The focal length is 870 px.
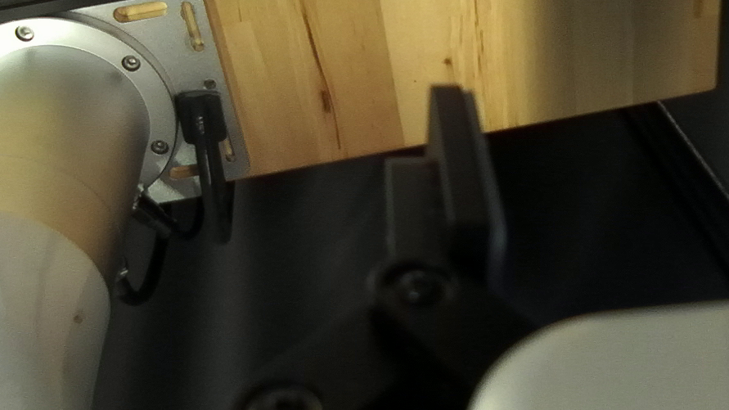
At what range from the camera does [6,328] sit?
306mm

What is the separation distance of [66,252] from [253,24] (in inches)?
7.08

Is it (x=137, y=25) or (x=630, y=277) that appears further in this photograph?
(x=630, y=277)

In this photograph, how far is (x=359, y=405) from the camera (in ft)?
0.32

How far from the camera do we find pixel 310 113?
0.50 metres

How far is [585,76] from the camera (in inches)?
19.79

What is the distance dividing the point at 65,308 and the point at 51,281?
11 millimetres

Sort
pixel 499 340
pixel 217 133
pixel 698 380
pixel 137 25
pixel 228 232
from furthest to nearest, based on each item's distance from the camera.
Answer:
pixel 228 232
pixel 217 133
pixel 137 25
pixel 499 340
pixel 698 380

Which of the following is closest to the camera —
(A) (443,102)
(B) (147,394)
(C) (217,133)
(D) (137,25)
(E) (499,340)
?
(E) (499,340)

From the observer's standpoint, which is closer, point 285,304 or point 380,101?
point 380,101

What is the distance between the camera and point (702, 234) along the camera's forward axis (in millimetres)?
712

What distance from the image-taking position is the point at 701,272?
693mm

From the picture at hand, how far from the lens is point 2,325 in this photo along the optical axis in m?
0.31

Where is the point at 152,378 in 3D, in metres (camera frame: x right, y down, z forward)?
(-0.162, 0.132, 0.678)

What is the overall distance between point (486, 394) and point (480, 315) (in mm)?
23

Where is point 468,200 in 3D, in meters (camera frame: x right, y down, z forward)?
(0.013, -0.001, 0.113)

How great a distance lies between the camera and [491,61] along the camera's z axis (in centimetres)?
49.1

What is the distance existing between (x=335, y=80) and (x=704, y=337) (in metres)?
0.42

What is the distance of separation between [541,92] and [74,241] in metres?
0.28

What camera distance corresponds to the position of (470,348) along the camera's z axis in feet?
0.32

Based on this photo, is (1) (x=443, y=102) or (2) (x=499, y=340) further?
(1) (x=443, y=102)

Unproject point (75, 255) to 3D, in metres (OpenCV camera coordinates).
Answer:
(-0.114, 0.020, 0.344)
